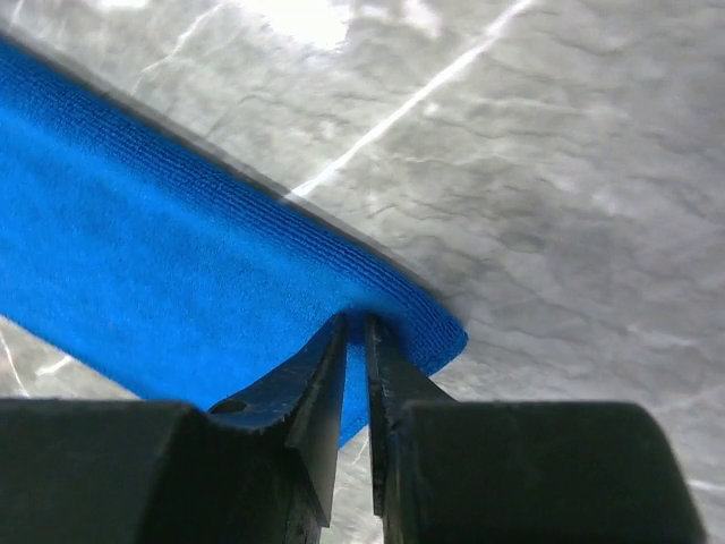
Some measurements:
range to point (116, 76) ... 0.118 m
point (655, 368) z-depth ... 0.130 m
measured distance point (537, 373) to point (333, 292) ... 0.072 m
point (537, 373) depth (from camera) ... 0.145 m
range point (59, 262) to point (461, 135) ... 0.161 m
